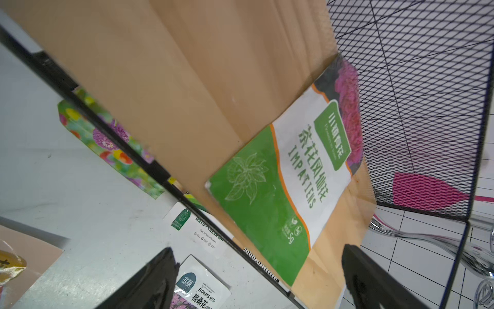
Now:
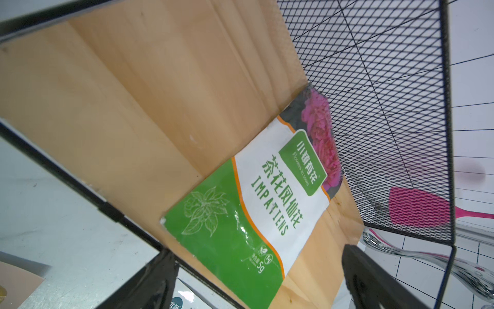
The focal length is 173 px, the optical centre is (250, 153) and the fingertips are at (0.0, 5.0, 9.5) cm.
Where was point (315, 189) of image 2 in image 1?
[341, 164]
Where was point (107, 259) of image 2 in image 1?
[123, 233]
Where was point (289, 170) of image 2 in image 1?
[321, 142]
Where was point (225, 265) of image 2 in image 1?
[261, 234]
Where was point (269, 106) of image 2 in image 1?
[303, 74]
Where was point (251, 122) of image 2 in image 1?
[287, 88]
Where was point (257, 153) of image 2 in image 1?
[295, 121]
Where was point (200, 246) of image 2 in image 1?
[241, 213]
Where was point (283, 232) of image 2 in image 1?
[311, 205]
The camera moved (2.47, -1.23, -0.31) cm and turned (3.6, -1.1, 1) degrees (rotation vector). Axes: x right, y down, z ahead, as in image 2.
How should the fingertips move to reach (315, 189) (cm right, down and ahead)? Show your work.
In image 1: (341, 164)
Lens distortion: small
With the camera's turn undone = (341, 164) rotated by (-3.6, 1.1, -1) degrees = (346, 173)
Disparity in x = 346 − 315 = 31 px
Pixels from centre = 346 − 250 = 96 px
Depth = (focal length × move right − pixels from centre × move ahead) ÷ disparity = (173 × 2.47 − 96 × (-0.31)) ÷ 31 = (427.31 − (-29.76)) ÷ 31 = 457.07 ÷ 31 = 14.7 cm
Right of the camera ≈ 5.6 cm
Down from the camera ≈ 2.8 cm
Offset = (right, down, depth) − fingertips = (5.6, 2.8, 14.7) − (0.0, 5.0, 9.5) = (5.6, -2.2, 5.2) cm
Would closing now pinch that exact spot? no
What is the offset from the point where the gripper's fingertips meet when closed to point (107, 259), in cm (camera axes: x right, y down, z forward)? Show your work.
In image 1: (123, 233)
Lens distortion: small
With the camera's turn undone = (123, 233) rotated by (-3.6, 1.1, -1) degrees = (126, 248)
Disparity in x = 126 − 107 = 19 px
Pixels from centre = 126 − 250 = -124 px
Depth = (focal length × move right − pixels from centre × move ahead) ÷ disparity = (173 × 2.47 − (-124) × (-0.31)) ÷ 19 = (427.31 − 38.44) ÷ 19 = 388.87 ÷ 19 = 20.5 cm
Right of the camera ≈ -17.0 cm
Down from the camera ≈ 11.7 cm
Offset = (right, down, depth) − fingertips = (-17.0, 11.7, 20.5) − (0.0, 5.0, 9.5) = (-17.0, 6.7, 11.0) cm
Would closing now pinch that exact spot? no
